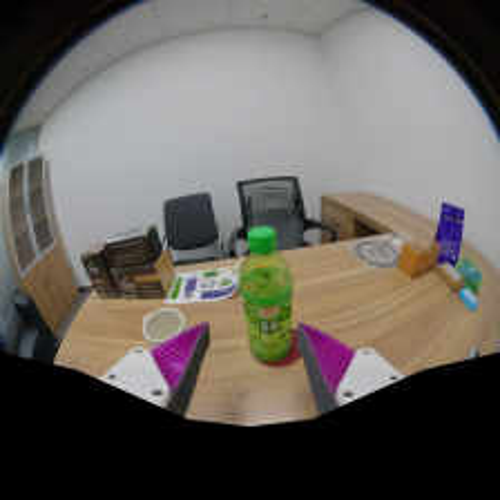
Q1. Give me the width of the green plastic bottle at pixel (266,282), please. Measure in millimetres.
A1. 53

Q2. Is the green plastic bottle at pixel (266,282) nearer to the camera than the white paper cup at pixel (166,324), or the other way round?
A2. green plastic bottle

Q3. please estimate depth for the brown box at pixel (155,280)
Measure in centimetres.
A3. 41.0

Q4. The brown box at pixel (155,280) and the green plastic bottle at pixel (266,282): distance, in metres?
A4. 0.323

